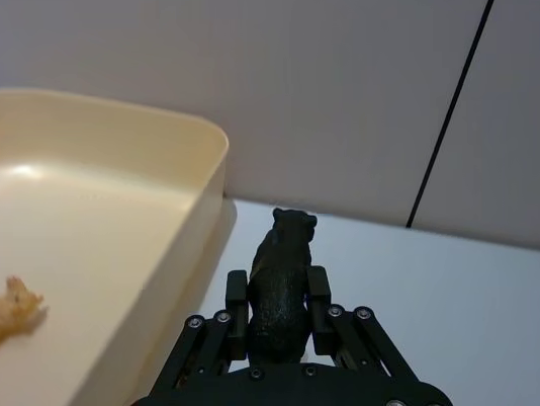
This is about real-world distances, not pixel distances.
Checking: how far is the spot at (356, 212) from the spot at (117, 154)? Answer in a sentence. distance from the spot at (356, 212) to the spot at (117, 154) is roughly 23.6 centimetres
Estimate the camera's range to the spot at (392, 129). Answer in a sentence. The spot at (392, 129) appears at a camera distance of 33.4 centimetres.
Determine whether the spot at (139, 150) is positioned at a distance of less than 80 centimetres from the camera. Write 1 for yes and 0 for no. 1
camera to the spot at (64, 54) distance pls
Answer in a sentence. Looking through the camera, the spot at (64, 54) is about 34.2 centimetres away.
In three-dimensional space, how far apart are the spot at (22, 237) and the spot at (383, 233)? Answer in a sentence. From the spot at (22, 237) to the spot at (383, 233) it is 30.8 centimetres.
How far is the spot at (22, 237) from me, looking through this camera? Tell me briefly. The spot at (22, 237) sits 32.0 centimetres from the camera.
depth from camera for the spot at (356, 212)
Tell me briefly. The depth at the spot at (356, 212) is 39.1 centimetres.
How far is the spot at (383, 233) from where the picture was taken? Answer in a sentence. Looking through the camera, the spot at (383, 233) is about 36.4 centimetres away.
